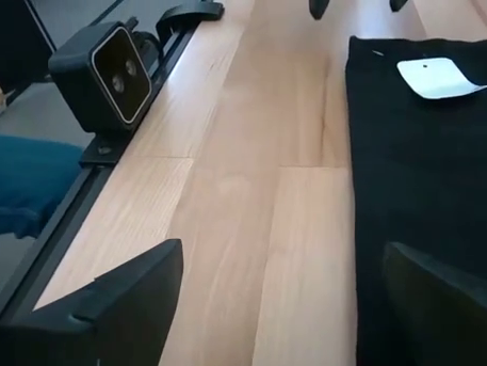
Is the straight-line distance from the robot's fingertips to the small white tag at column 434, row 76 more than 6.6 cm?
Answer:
yes
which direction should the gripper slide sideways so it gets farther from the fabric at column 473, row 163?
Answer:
left
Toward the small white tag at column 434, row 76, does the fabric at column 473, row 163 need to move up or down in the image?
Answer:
up
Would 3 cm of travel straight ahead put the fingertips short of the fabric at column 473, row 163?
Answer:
yes
